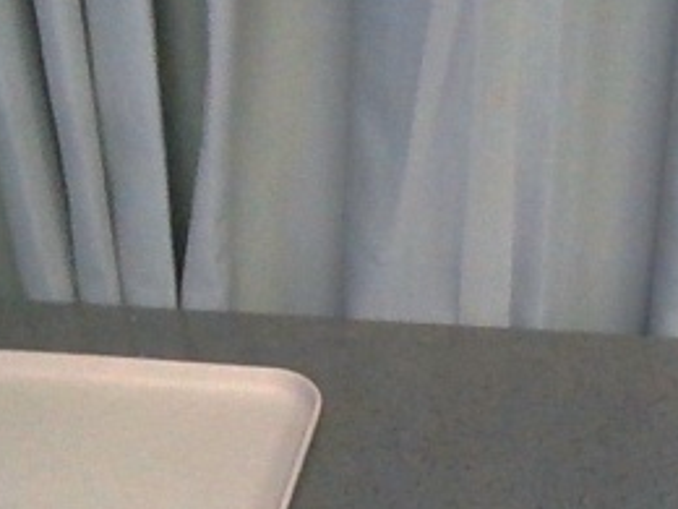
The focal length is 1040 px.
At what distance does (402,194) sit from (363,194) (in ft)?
0.10

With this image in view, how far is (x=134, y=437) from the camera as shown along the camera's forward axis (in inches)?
21.93

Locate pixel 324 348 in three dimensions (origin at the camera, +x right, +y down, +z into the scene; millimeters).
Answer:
(-9, 59, 643)

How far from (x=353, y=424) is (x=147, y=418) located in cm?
11.4

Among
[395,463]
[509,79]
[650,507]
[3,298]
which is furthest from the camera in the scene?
[3,298]

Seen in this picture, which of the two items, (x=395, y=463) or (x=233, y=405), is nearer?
(x=395, y=463)

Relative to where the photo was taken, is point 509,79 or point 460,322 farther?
point 460,322

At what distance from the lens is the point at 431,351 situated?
0.64 metres

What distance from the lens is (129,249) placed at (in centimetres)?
68.6

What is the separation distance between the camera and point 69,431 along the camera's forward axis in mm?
562

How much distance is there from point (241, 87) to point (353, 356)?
171mm

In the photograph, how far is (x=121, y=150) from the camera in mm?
651

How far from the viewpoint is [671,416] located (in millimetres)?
562

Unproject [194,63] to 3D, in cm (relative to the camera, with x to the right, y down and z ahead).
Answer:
(-8.4, -10.9, 62.8)

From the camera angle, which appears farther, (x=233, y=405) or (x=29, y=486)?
(x=233, y=405)

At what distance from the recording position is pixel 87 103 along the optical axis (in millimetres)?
641

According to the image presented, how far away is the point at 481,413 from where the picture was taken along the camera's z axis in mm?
568

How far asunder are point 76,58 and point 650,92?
32.9cm

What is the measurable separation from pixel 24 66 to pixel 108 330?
0.17 metres

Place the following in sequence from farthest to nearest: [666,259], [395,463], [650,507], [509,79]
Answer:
[666,259]
[509,79]
[395,463]
[650,507]

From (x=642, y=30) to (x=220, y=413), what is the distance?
0.31 metres

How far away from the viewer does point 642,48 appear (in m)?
0.59

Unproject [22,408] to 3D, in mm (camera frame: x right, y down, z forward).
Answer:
(-179, 87, 586)
